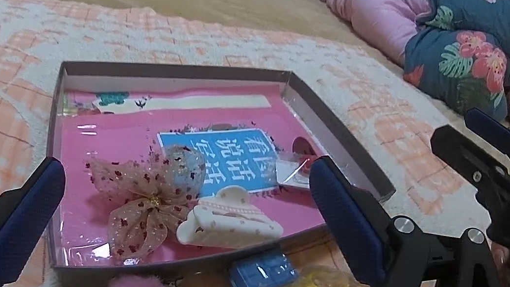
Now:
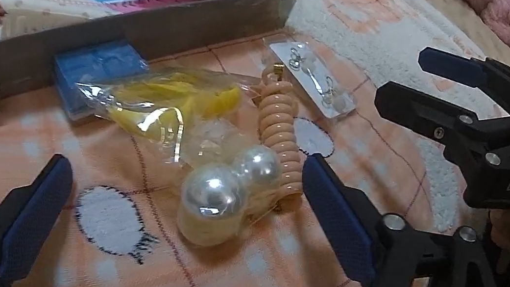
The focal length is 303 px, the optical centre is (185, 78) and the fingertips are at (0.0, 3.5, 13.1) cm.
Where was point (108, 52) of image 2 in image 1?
[271, 261]
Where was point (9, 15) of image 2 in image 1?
[203, 230]
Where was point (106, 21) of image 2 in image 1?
[275, 242]
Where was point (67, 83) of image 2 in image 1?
out of view
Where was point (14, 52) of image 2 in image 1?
[206, 261]
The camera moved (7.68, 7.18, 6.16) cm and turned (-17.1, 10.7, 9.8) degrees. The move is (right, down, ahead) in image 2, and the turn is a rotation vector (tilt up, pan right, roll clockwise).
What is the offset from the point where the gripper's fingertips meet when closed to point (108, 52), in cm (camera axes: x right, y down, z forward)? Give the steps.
In image 1: (271, 261)
Lens distortion: too large to triangulate
Depth by eye: about 14.7 cm
Right of the camera = (x - centre x) * depth / focal length = (108 - 185) * 14.7 / 303 = -3.7 cm
Down from the camera = (y - centre y) * depth / focal length = (52 - 78) * 14.7 / 303 = -1.3 cm
From the fingertips = (right, down, depth) - fingertips = (-3.7, -1.3, 14.7) - (0.0, 3.5, 13.1) = (-3.7, -4.8, 1.6) cm
Would closing now pinch that exact spot? no
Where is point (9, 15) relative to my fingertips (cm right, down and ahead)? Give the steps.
In image 1: (203, 230)
Lens distortion: too large to triangulate
Depth by eye: about 13.0 cm
Right of the camera: about -8.8 cm
Down from the camera: about -3.1 cm
From the fingertips = (right, down, depth) - fingertips = (-8.8, -3.1, 13.0) - (0.0, 3.5, 13.1) = (-8.8, -6.6, -0.1) cm
Would closing now pinch that exact spot? no
